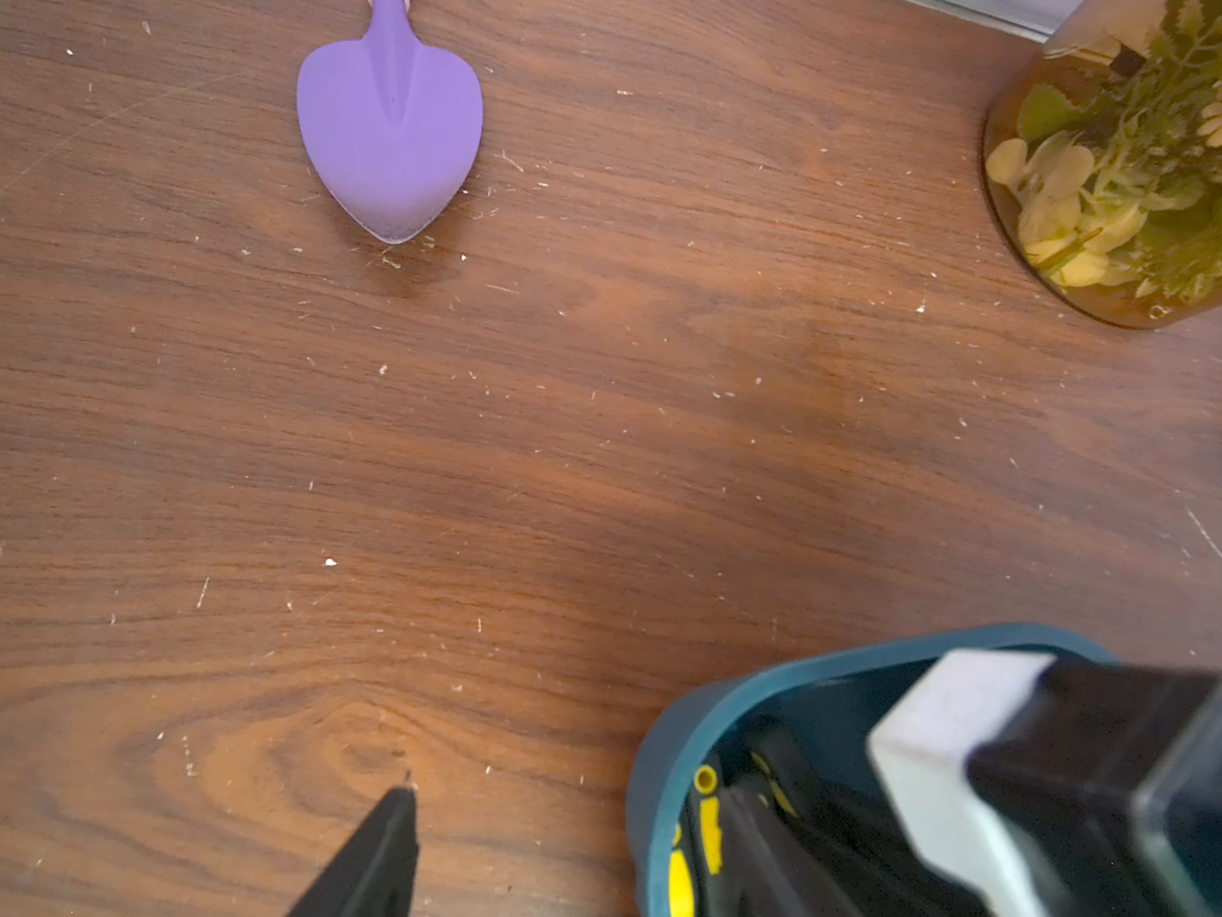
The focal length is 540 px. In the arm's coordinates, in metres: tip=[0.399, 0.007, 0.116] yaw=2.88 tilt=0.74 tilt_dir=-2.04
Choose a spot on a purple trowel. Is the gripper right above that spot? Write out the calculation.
Purple trowel: at (392, 110)
Going straight down, the gripper lands at: (510, 720)
Gap right in the image: about -0.054 m
Gap up in the image: about 0.222 m
Image right, in the arm's axes = (cos(yaw), sin(yaw)) = (cos(2.88), sin(2.88)) = (-0.966, 0.259)
Image up, in the arm's axes = (-sin(yaw), cos(yaw)) = (-0.259, -0.966)
Move = gap right * image right + gap up * image up = -0.054 * (-0.966, 0.259) + 0.222 * (-0.259, -0.966) = (-0.005, -0.228) m
Target = tip + move = (0.399, 0.007) + (-0.005, -0.228) = (0.394, -0.221) m
Distance to move = sqrt((-0.005)^2 + (-0.228)^2) = 0.228 m
Lined up (within 0.02 m)? 0.228 >= 0.02, so no
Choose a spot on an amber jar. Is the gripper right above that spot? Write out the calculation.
Amber jar: at (1155, 141)
Going straight down, the gripper lands at: (510, 720)
Gap right in the image: about 0.245 m
Gap up in the image: about 0.206 m
Image right, in the arm's axes = (cos(yaw), sin(yaw)) = (cos(2.88), sin(2.88)) = (-0.966, 0.259)
Image up, in the arm's axes = (-sin(yaw), cos(yaw)) = (-0.259, -0.966)
Move = gap right * image right + gap up * image up = 0.245 * (-0.966, 0.259) + 0.206 * (-0.259, -0.966) = (-0.290, -0.136) m
Target = tip + move = (0.399, 0.007) + (-0.290, -0.136) = (0.109, -0.129) m
Distance to move = sqrt((-0.290)^2 + (-0.136)^2) = 0.320 m
Lined up (within 0.02 m)? 0.320 >= 0.02, so no
